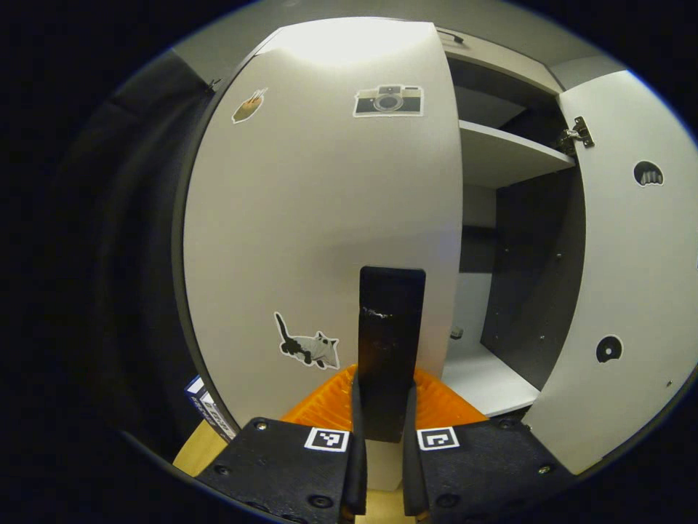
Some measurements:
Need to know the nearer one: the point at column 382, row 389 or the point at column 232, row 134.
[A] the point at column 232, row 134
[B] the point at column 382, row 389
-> B
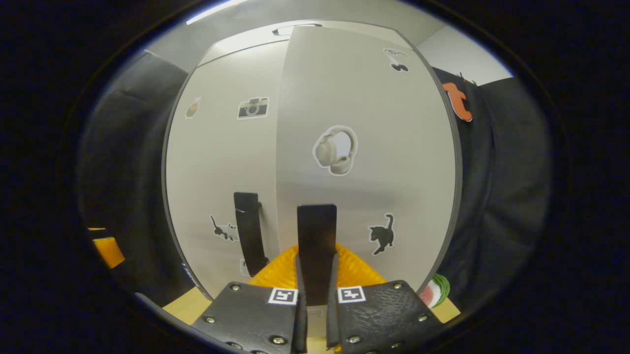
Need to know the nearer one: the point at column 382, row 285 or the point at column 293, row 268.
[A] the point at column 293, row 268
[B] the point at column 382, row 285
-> B
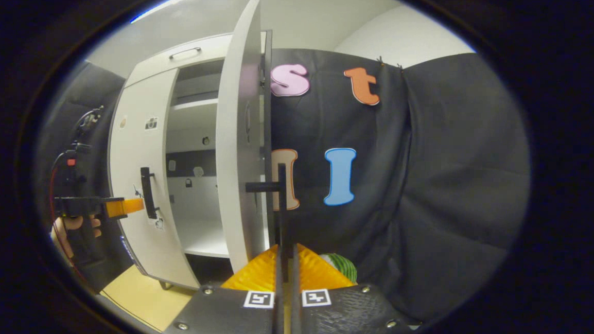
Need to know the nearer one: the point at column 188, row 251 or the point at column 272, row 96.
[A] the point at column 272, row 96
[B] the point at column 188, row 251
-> B
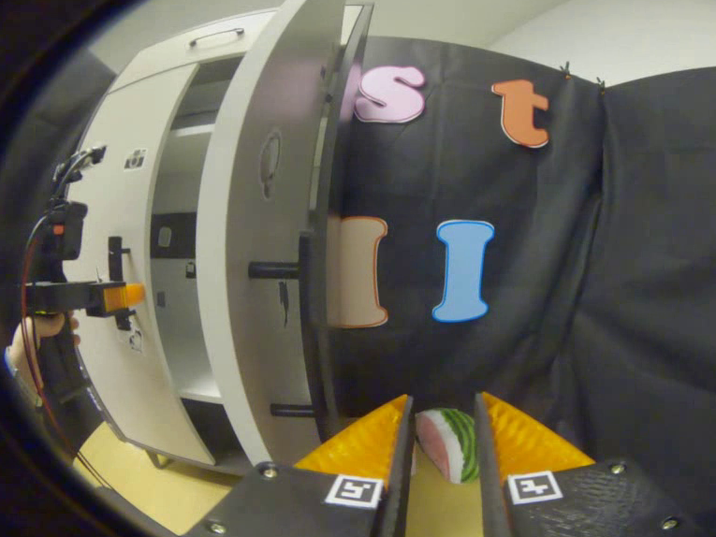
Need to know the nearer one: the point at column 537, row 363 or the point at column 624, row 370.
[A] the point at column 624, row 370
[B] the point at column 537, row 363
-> A
